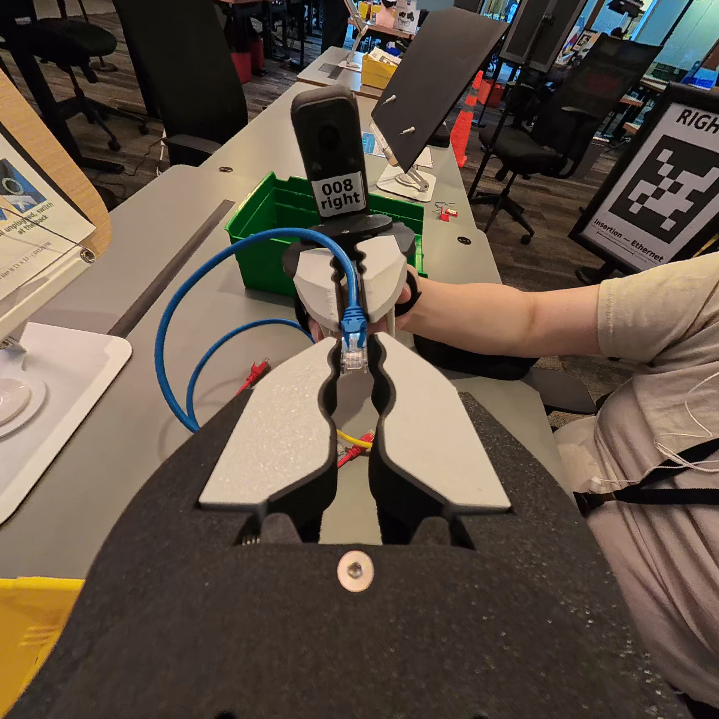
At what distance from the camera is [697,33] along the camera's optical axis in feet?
13.205

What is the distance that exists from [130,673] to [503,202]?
2797 millimetres

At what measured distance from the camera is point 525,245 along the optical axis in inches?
90.68

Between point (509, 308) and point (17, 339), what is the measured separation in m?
0.585

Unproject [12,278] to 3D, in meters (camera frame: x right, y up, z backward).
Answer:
(-0.260, 0.060, -0.226)

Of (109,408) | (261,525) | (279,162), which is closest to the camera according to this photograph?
(261,525)

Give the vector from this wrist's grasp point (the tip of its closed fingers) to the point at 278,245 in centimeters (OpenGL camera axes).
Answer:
(-10.8, 14.5, -26.2)

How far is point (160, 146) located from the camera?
7.545 ft

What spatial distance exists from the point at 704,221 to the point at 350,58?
2.132m

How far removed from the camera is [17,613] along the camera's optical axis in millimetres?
193

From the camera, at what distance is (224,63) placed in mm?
1213

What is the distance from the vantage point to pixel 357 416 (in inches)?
14.72

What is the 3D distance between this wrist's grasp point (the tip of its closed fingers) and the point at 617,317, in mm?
394

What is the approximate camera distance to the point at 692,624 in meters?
0.298

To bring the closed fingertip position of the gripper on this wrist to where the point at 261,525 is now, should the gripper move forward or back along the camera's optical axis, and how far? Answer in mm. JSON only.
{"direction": "back", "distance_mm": 82}

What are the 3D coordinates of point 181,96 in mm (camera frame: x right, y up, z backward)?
(-635, 939, -1079)

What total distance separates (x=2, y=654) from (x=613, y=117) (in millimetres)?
6311

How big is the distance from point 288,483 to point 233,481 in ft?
0.040

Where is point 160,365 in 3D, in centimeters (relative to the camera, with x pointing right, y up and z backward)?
(-15.5, -0.5, -23.6)

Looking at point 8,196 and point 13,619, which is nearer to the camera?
point 13,619

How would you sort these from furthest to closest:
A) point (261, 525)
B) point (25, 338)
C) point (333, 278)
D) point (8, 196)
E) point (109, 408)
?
1. point (25, 338)
2. point (109, 408)
3. point (8, 196)
4. point (333, 278)
5. point (261, 525)

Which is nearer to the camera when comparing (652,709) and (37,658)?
(652,709)

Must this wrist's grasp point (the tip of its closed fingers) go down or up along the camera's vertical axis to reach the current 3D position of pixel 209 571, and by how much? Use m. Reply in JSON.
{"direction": "down", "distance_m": 0.043}

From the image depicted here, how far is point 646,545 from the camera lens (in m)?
0.337

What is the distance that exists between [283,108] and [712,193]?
4.392ft

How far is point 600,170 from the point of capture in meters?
3.814

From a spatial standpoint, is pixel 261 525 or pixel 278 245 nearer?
pixel 261 525
